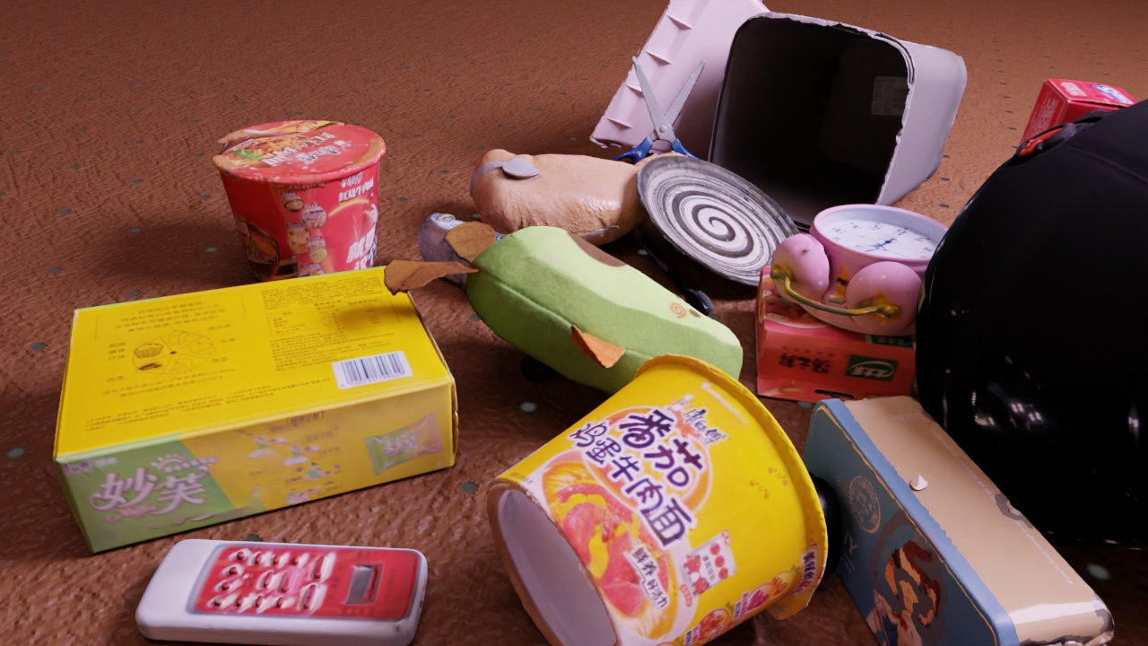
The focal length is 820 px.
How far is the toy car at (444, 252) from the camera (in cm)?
69.3
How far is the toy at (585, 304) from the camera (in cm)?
55.7
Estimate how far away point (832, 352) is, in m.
0.603
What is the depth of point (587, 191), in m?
0.752
